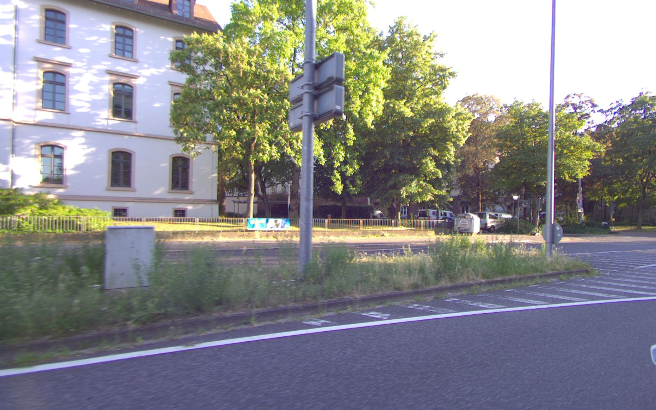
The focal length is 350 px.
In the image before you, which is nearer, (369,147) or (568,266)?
(568,266)

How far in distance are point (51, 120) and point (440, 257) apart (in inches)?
919

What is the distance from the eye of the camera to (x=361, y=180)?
27.1 m

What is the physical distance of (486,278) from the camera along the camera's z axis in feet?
22.6

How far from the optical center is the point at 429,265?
7.07 m

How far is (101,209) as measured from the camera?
18.7 meters

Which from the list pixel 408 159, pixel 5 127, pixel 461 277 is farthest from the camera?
pixel 408 159

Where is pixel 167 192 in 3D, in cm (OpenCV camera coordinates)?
(-1064, -80, 2331)

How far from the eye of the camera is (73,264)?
15.9ft

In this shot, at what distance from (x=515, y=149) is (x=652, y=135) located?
57.4 feet

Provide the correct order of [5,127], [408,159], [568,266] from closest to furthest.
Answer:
[568,266] < [5,127] < [408,159]

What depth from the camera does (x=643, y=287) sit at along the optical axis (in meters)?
6.76

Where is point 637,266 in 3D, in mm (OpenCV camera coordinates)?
(8578, 1630, 9571)

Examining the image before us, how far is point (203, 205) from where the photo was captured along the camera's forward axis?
957 inches

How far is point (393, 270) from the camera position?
6.71m

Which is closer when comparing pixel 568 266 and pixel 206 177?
pixel 568 266

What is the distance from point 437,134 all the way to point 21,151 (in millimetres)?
26027

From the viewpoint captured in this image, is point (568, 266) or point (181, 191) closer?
point (568, 266)

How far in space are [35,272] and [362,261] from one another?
16.8 feet

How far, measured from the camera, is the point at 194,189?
79.0 feet

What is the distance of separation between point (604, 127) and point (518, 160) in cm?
1667

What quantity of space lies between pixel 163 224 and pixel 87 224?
11.5 ft

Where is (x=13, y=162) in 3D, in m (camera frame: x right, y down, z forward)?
(-17.47, -2.28, 19.50)
